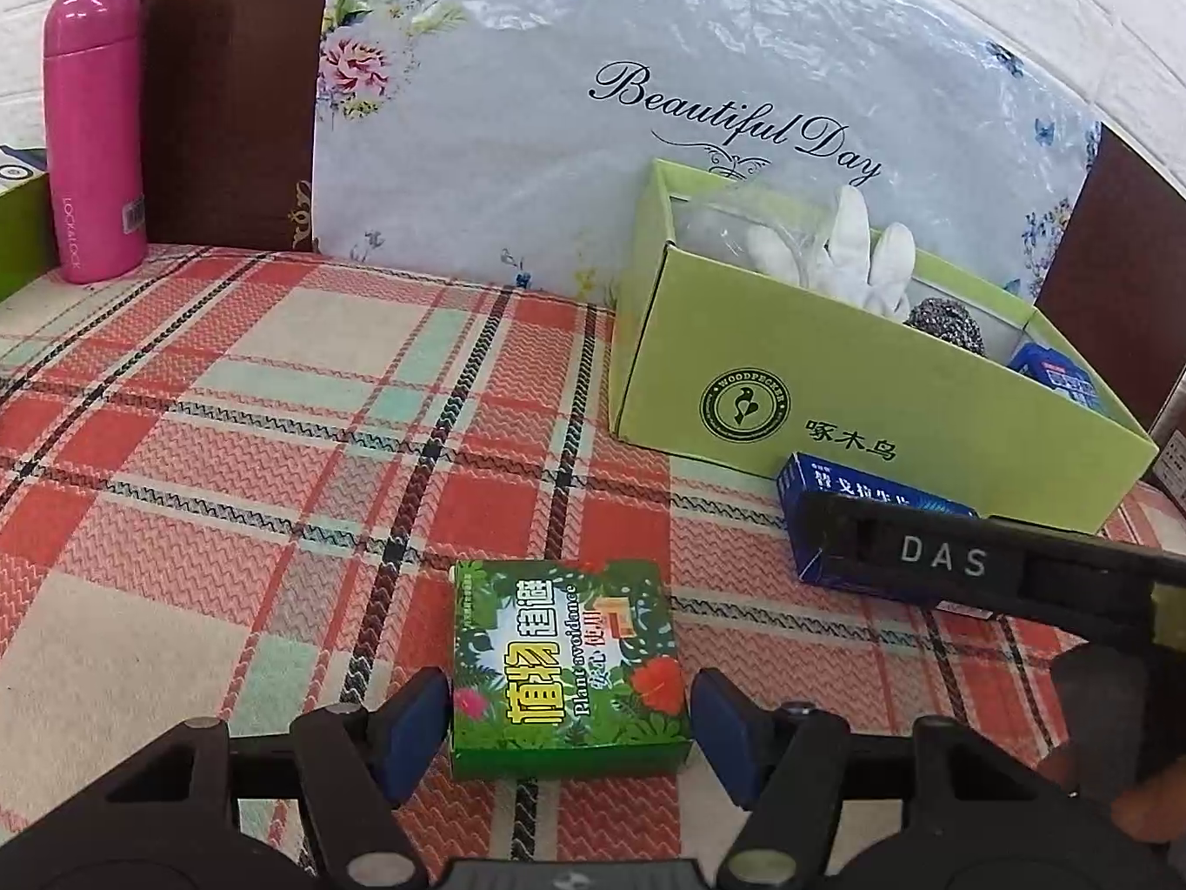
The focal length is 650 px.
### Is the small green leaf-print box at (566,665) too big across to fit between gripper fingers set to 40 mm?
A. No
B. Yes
B. Yes

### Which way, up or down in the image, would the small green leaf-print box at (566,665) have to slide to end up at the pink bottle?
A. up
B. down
A. up

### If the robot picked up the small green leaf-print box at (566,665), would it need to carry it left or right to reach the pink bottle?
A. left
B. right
A. left

